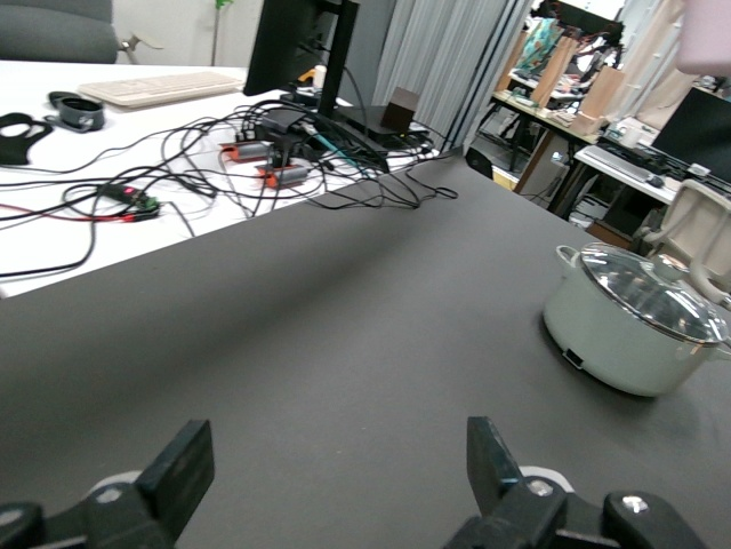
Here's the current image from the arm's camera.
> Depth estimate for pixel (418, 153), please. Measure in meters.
1.25
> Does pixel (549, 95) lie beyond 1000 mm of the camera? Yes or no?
Yes
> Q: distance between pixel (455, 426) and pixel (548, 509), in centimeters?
46
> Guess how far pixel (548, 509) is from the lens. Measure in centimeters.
10
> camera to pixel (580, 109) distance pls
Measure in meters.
2.40
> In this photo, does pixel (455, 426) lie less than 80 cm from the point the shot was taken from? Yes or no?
Yes
